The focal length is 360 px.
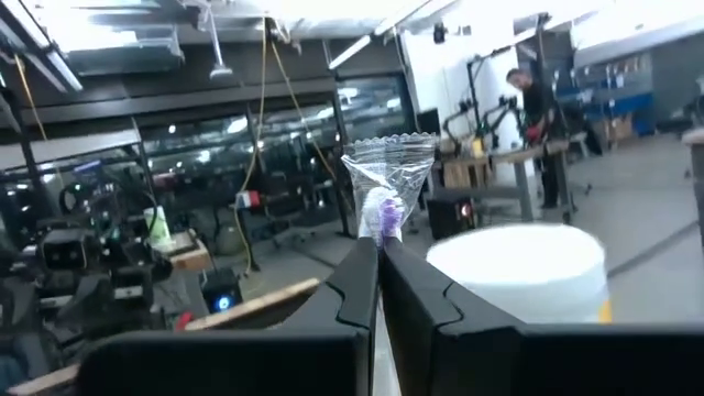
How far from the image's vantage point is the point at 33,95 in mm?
3810

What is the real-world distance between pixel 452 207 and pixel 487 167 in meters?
0.546

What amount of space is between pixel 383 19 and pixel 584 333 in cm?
481.2

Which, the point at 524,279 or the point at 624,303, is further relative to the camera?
the point at 624,303

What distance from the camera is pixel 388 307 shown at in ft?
0.301

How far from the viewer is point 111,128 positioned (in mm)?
4099

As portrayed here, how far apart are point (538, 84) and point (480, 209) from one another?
4.427ft

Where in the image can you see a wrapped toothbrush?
[384,188]

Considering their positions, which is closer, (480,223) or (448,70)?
(480,223)

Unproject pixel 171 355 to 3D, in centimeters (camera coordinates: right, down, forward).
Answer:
(-1.8, 1.6, 3.5)

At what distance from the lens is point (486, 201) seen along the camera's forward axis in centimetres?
352.3

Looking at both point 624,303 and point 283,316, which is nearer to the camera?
point 283,316

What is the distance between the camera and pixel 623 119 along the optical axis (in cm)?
406.1

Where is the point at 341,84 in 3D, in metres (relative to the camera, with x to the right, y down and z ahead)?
(-0.123, -1.557, 5.014)

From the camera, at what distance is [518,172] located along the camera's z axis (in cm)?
320.8

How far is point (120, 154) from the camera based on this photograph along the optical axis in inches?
162.06

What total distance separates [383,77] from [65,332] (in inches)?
204.45

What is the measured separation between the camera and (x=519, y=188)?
3.235 metres
